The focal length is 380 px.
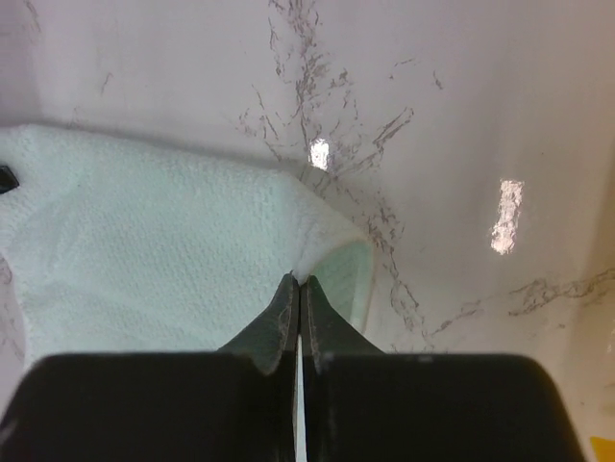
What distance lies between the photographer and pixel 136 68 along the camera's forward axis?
0.598ft

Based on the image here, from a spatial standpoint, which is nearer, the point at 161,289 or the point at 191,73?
the point at 191,73

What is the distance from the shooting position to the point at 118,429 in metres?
0.03

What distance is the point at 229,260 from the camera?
184mm

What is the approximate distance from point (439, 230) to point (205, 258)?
11.2 cm

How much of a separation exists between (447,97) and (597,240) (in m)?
0.07

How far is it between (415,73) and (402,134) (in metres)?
0.02

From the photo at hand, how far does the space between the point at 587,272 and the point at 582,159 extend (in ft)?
0.13

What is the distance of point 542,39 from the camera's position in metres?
0.12

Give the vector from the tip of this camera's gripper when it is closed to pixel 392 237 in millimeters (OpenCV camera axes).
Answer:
(38, -19, 7)

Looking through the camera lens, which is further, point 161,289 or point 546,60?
point 161,289

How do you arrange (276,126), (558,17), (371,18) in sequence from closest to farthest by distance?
(558,17)
(371,18)
(276,126)

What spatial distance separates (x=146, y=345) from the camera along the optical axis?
0.22 meters

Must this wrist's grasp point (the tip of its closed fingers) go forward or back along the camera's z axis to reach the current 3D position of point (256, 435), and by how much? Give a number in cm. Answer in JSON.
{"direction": "back", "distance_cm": 10.2}

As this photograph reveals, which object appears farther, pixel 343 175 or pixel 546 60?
pixel 343 175

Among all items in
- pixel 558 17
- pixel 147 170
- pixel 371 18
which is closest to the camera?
pixel 558 17

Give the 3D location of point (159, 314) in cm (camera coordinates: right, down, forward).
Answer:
(-8.2, 4.6, 21.0)

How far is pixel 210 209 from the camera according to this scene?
18.0 cm

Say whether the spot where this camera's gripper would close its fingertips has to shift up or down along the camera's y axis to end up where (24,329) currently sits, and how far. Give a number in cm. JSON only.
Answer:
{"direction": "down", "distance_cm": 5.4}

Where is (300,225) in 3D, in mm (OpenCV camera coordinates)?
(-2, -3, 158)

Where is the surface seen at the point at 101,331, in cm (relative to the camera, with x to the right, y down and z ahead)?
(-12.9, 6.3, 23.4)

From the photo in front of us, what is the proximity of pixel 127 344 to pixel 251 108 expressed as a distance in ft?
0.54

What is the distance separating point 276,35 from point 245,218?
0.259ft

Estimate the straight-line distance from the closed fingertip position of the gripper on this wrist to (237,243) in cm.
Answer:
4.6

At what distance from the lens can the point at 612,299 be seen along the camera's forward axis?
132mm

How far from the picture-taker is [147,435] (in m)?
0.03

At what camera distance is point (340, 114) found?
0.495 ft
